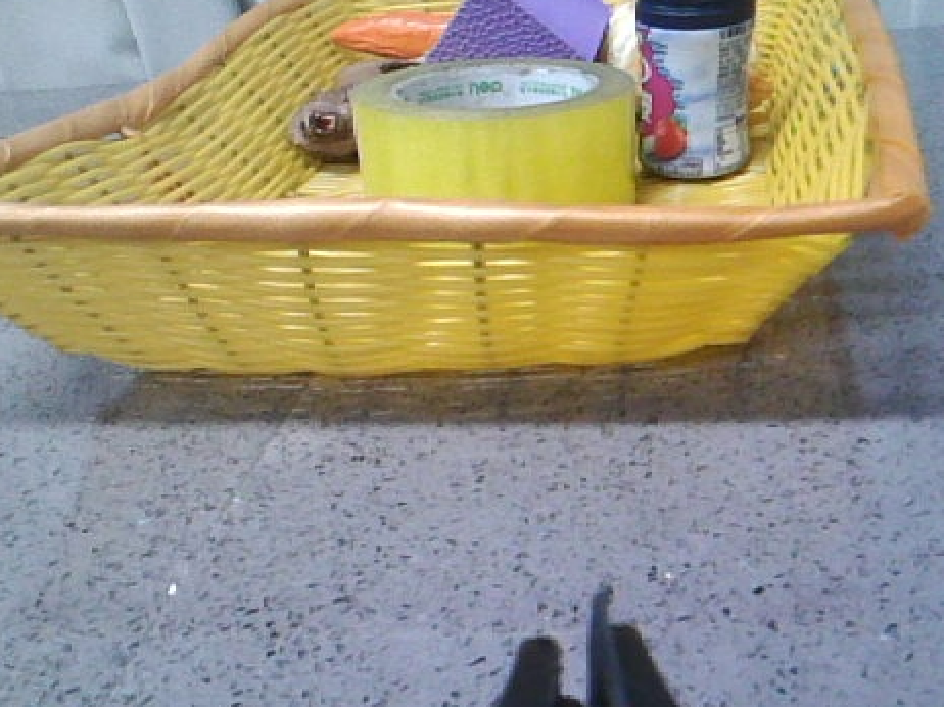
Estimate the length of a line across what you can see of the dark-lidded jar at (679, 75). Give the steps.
Physical size ~ 4.3 cm
Edges: (642, 75), (748, 75)
Size in the image = 748 - 642 = 106 px
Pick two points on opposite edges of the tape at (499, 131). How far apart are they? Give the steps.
Physical size ~ 10.6 cm
Edges: (354, 131), (636, 131)
Size in the image = 636 - 354 = 282 px
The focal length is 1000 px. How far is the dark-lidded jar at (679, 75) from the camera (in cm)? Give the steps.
Distance from the camera = focal length * physical size / size in the image = 1000 * 4.3 / 106 = 40.6 cm
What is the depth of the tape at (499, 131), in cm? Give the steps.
Distance from the camera = focal length * physical size / size in the image = 1000 * 10.6 / 282 = 37.6 cm
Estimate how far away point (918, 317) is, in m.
0.324
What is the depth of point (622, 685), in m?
0.098
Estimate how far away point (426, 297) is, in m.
0.276
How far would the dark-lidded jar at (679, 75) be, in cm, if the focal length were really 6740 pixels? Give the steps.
Distance from the camera = focal length * physical size / size in the image = 6740 * 4.3 / 106 = 273.4 cm
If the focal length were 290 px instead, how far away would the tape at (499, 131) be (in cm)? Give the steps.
Distance from the camera = focal length * physical size / size in the image = 290 * 10.6 / 282 = 10.9 cm
